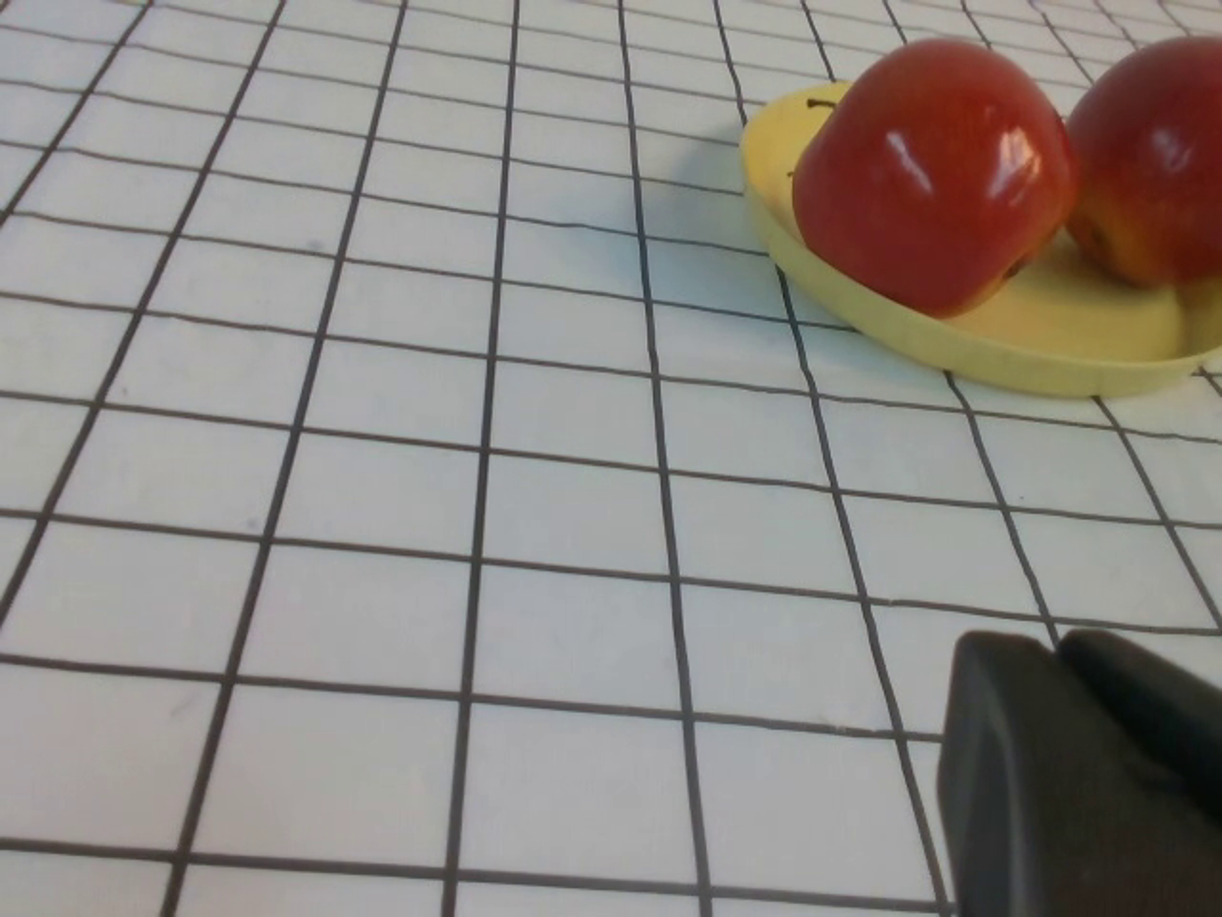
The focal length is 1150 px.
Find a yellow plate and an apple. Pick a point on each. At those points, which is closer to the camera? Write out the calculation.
Yellow plate: pixel (1062, 329), depth ≈ 38.9 cm
Apple: pixel (936, 180), depth ≈ 32.9 cm
Depths: 32.9 < 38.9
Answer: apple
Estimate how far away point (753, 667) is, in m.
0.26
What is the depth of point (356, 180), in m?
0.39
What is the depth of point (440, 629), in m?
0.25
